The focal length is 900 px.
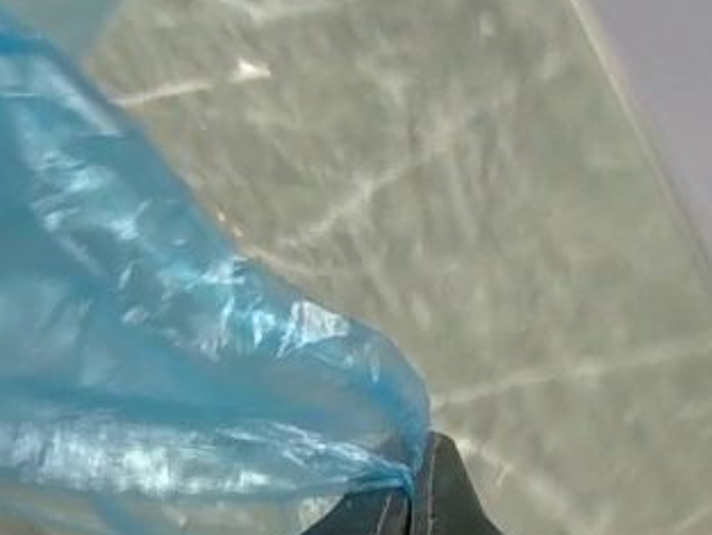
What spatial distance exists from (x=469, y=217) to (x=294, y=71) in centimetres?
12.5

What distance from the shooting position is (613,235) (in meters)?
0.570

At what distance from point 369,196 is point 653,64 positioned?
291mm

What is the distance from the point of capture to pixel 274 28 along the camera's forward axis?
1.610 feet

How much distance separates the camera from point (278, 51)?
487 mm

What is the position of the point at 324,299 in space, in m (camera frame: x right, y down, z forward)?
(-0.015, 0.016, 0.451)

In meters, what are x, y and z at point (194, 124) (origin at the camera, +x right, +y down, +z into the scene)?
(-0.077, -0.068, 0.449)

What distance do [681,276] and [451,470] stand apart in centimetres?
51.1

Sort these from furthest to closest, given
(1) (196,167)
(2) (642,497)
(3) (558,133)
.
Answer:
(3) (558,133) → (2) (642,497) → (1) (196,167)

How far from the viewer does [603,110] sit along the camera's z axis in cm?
60.5

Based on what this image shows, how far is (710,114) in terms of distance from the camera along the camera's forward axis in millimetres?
658

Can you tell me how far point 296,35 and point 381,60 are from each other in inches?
2.04

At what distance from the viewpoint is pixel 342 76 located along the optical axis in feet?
1.651

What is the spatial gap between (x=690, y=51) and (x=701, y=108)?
43 mm

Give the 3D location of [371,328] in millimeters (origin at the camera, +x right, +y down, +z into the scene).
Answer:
(9, 32, 457)

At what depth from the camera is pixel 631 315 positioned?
555mm

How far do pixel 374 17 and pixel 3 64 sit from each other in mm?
308

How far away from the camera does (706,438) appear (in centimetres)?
55.4

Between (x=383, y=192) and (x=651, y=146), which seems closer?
(x=383, y=192)

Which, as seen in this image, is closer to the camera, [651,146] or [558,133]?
[558,133]

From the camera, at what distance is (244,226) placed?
444 mm

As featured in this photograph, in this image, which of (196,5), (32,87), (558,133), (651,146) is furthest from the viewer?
(651,146)

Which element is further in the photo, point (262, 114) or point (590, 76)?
point (590, 76)
